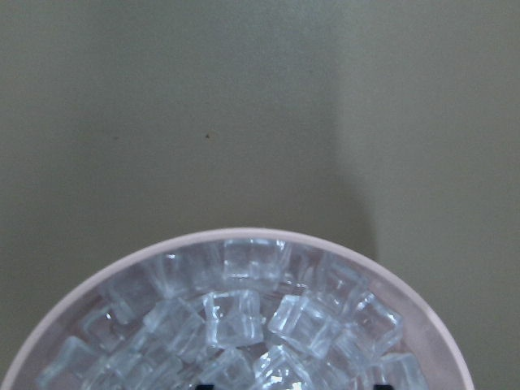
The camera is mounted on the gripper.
How broad is the ice at pixel (x=233, y=318), in millimetres? Roughly is fine. Write numbers in words.
Answer: twenty-four millimetres
how far away is the ice at pixel (x=233, y=318) from the camera in this shot
Use millimetres. Roughly is fine. Write numbers in words.
Answer: one hundred sixty-eight millimetres
